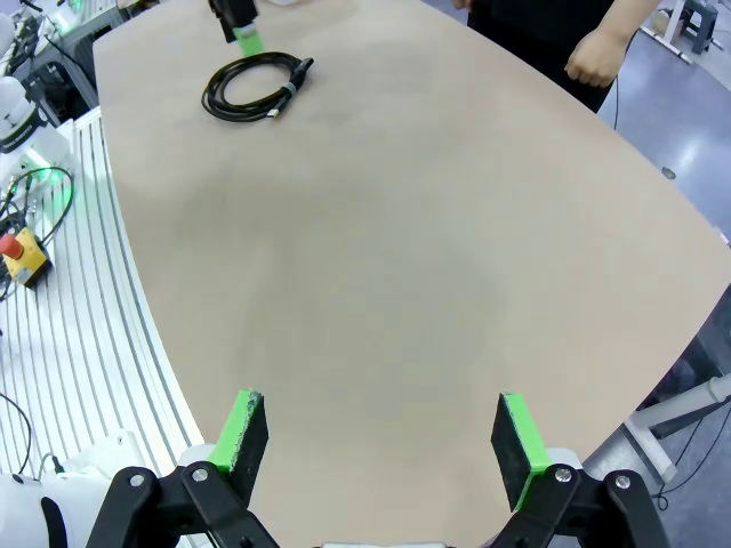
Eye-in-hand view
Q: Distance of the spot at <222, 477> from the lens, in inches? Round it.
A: 3 in.
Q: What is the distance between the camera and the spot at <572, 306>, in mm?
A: 356 mm.
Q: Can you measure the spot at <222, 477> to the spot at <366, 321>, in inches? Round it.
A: 11 in.
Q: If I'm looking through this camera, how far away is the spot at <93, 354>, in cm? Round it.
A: 53 cm.
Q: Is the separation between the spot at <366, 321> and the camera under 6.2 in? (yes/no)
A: No.
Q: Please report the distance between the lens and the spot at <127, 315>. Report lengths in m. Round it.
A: 0.55 m.
